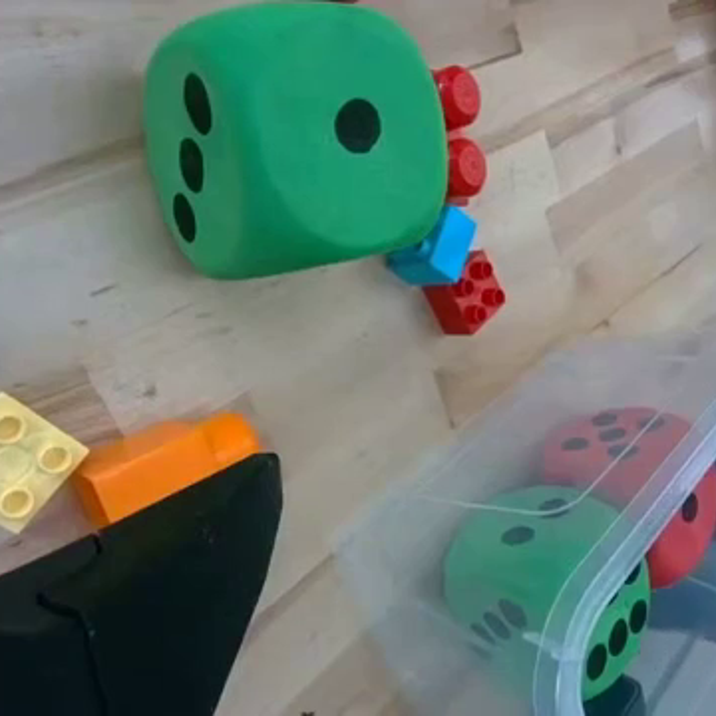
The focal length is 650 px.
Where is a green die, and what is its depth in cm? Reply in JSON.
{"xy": [293, 102], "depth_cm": 18.6}
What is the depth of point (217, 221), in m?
0.201
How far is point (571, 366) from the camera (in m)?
0.384
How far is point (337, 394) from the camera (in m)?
0.294
